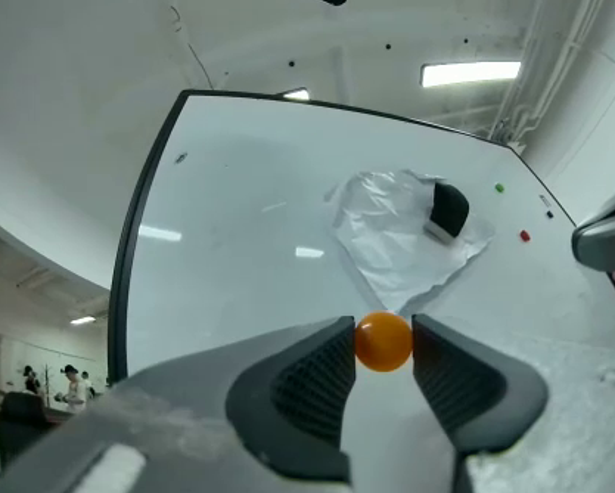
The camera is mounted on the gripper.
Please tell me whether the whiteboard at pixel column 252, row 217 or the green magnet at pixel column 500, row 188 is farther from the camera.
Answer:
The green magnet.
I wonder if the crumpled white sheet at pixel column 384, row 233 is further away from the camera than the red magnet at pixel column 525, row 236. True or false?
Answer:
False.
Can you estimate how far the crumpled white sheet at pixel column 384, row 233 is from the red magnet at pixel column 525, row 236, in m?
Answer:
0.378 m.
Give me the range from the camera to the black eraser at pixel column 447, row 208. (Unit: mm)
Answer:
289 mm.
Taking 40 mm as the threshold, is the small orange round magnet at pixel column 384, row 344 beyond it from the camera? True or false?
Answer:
True.
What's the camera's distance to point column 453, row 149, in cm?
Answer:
48.0 cm.
